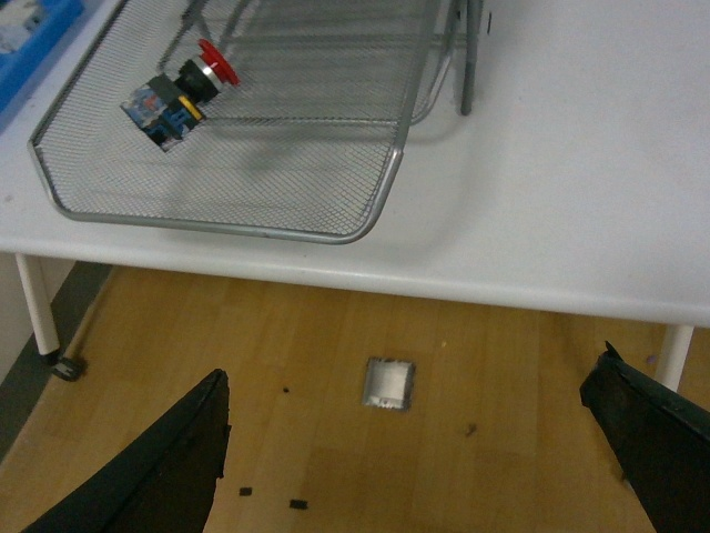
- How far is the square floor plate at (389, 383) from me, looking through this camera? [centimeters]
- 107.5 cm.
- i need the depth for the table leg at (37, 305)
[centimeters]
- 117.0 cm.
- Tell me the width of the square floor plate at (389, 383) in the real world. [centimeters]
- 11.3 cm.
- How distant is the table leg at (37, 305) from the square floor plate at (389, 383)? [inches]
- 37.7 in.
